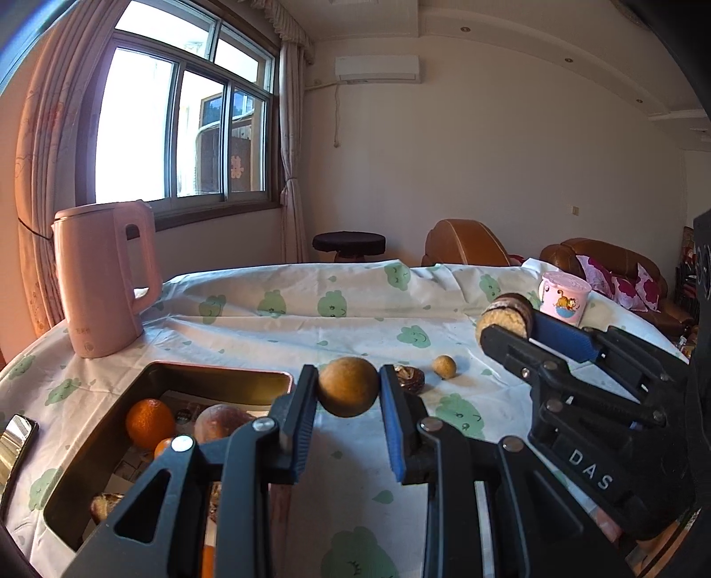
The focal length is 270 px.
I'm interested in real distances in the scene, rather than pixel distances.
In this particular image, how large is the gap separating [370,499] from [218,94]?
215.2 centimetres

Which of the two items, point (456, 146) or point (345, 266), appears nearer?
point (345, 266)

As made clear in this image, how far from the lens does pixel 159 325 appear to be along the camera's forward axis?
0.356 m

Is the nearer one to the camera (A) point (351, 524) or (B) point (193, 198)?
(A) point (351, 524)

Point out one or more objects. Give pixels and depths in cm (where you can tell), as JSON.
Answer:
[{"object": "small tan fruit", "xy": [445, 367], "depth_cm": 26.9}, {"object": "round tan fruit", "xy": [348, 386], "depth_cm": 10.2}, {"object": "dark wrinkled fruit", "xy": [409, 378], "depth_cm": 24.9}, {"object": "pink tin", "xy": [213, 376], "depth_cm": 21.4}, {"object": "brownish fruit", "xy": [220, 423], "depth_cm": 15.8}, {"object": "pink kettle", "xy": [105, 280]}]

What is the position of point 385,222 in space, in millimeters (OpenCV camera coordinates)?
(354, -759, 2445)

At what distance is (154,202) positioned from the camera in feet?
3.377

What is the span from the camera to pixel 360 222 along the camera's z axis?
2483 millimetres

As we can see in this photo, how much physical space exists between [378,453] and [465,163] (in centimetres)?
258.1

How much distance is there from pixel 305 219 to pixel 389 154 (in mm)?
1022

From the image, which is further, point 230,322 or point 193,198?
point 193,198

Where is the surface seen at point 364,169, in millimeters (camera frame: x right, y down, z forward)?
(150, -1252, 2299)

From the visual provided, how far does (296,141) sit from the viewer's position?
6.678ft

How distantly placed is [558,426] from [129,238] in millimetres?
1351

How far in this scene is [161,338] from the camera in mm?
326

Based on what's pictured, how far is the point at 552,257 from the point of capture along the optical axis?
1914mm

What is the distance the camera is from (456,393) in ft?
0.826

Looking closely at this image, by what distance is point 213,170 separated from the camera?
1.513 meters
